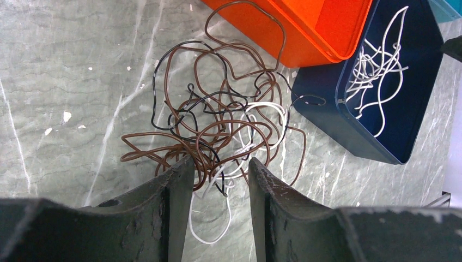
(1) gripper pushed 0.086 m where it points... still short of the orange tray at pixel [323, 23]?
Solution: yes
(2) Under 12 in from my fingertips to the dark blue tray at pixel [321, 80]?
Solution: yes
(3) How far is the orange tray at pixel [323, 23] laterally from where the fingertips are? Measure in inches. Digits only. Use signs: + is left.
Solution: -4.0
